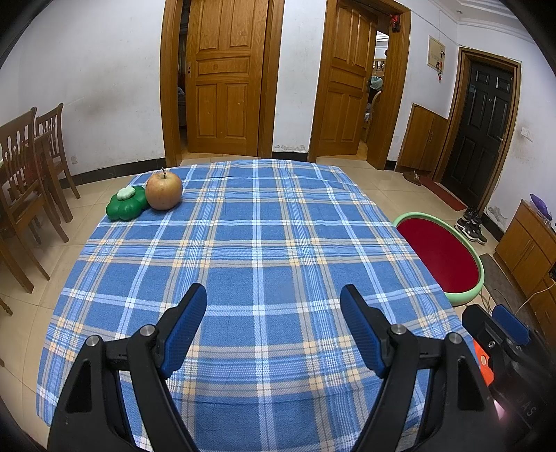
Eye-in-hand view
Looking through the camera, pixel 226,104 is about 176 cm away.
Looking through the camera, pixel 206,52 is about 142 cm away.
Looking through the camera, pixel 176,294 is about 21 cm away.
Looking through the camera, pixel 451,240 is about 39 cm away.
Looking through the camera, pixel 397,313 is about 21 cm away.
